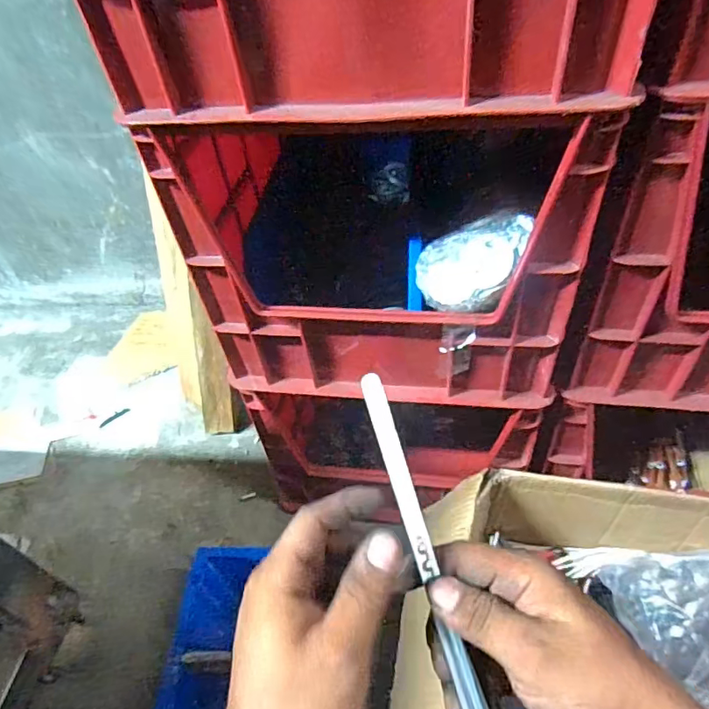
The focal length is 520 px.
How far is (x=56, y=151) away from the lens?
104.6cm

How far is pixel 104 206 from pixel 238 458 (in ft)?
2.074

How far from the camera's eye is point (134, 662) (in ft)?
2.486

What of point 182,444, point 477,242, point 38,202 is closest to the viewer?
point 477,242

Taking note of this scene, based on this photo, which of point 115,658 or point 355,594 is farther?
point 115,658

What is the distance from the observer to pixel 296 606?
0.246 m

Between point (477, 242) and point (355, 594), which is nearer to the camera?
point (355, 594)

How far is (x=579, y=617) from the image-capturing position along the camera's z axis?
0.238 metres

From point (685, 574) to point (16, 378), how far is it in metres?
1.283

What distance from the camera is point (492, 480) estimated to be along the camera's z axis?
66.0cm

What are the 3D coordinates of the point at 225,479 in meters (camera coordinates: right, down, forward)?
(-0.236, 0.228, 0.941)

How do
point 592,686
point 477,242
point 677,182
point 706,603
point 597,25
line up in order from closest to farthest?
1. point 592,686
2. point 597,25
3. point 677,182
4. point 477,242
5. point 706,603

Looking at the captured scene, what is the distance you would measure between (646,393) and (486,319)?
0.733 ft

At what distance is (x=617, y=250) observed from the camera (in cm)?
45.0

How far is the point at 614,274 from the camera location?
0.468 metres

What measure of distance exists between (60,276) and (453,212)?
97.2 centimetres

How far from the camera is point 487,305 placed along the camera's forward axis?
0.494 metres

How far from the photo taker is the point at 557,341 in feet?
1.696

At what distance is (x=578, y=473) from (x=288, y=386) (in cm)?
40.6

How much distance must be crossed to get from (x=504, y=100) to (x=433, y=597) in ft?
1.044

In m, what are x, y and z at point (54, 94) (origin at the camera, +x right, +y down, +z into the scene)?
(-0.570, -0.494, 0.980)

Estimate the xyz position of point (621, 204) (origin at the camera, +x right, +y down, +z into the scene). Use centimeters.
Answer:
(21.8, -12.3, 42.1)

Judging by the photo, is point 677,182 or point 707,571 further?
point 707,571
